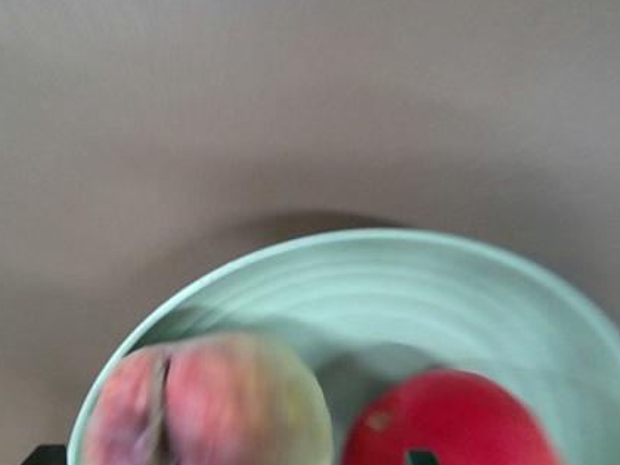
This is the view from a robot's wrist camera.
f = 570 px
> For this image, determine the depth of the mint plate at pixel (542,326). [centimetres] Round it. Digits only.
22
